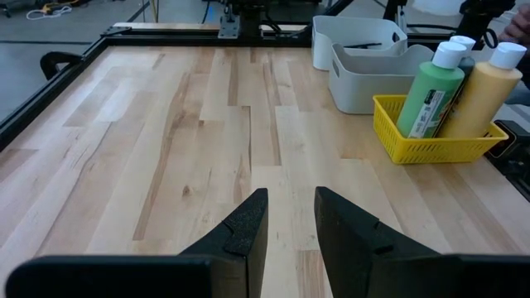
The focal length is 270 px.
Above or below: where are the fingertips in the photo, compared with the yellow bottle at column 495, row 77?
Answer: In the photo, the fingertips are below the yellow bottle at column 495, row 77.
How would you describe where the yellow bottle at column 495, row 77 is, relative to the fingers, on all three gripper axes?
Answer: 25.6 cm right, 3.1 cm up and 22.7 cm forward to get there.
